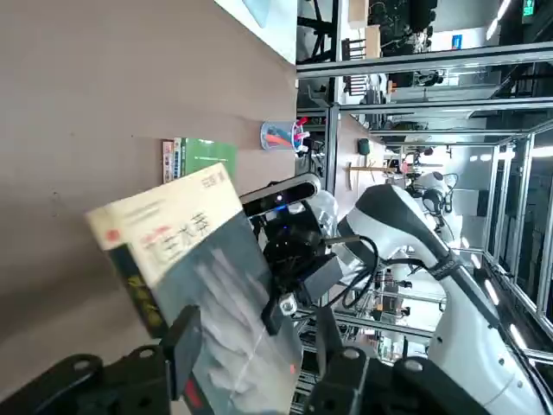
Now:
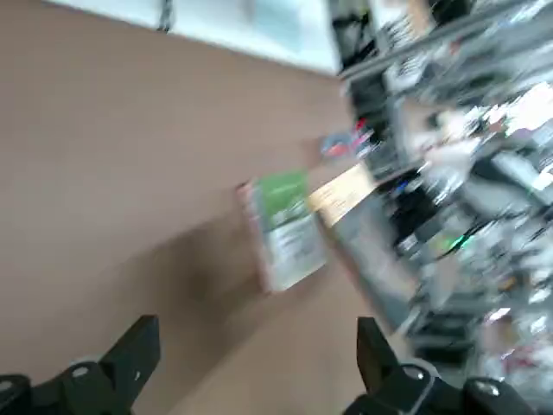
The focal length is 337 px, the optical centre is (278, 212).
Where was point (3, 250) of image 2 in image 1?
out of view
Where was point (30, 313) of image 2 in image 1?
out of view
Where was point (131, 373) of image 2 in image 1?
on the gripper
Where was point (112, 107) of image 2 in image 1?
out of view
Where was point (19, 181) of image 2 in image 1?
out of view
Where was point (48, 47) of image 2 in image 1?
out of view
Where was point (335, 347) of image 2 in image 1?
hidden
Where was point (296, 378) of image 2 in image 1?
hidden
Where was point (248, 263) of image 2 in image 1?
hidden
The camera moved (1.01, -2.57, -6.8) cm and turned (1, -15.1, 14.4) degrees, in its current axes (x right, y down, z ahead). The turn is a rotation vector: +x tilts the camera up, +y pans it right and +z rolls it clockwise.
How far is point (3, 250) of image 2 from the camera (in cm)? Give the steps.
Match in image 1: out of view, so can't triangulate
Estimated depth: about 37.0 cm
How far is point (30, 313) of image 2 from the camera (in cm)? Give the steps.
Match in image 1: out of view, so can't triangulate
Estimated depth: about 38.1 cm
